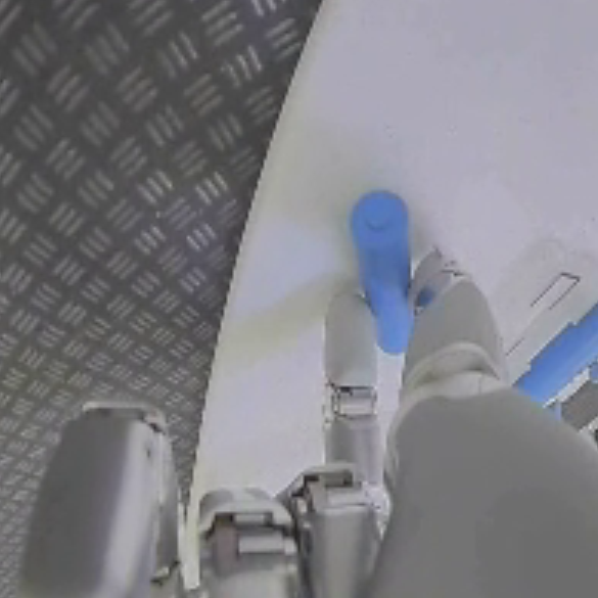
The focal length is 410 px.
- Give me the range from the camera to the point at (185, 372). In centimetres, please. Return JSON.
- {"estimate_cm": 13.7}
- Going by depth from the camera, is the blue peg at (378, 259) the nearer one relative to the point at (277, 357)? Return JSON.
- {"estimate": true}
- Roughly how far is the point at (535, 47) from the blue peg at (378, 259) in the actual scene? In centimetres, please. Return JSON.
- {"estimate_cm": 5.9}
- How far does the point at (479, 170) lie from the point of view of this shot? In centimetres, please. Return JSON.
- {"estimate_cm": 11.2}
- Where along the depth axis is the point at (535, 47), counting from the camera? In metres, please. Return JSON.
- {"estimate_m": 0.087}
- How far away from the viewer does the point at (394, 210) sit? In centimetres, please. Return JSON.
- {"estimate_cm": 10.4}
